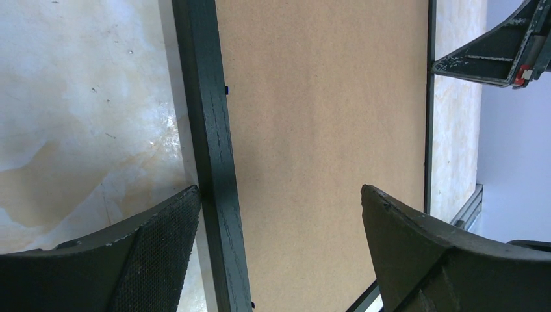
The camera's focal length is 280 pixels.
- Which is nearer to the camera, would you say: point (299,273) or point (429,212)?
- point (299,273)
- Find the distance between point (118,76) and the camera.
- Close to 121 millimetres.
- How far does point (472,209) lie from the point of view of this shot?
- Roughly 667 millimetres from the viewpoint.
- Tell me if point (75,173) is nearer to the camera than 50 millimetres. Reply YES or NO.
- NO
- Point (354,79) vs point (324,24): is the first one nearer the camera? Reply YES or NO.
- NO
